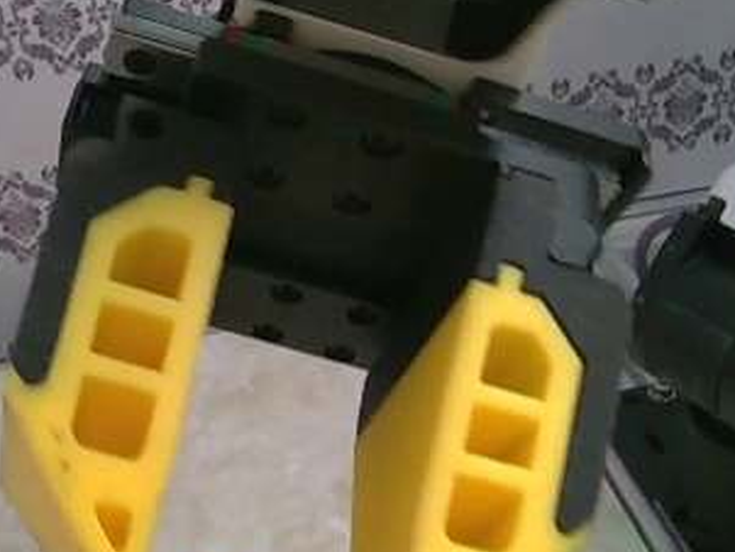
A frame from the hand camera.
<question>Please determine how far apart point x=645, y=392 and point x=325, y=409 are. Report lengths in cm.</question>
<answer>17.4 cm</answer>
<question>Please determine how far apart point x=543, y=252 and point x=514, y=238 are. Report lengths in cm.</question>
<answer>0.5 cm</answer>
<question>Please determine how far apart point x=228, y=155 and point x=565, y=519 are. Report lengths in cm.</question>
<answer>7.4 cm</answer>
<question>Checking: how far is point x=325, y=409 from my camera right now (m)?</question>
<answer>0.562 m</answer>
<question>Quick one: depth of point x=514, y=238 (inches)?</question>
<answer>6.1 in</answer>
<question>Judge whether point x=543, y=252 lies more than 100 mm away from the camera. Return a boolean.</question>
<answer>true</answer>
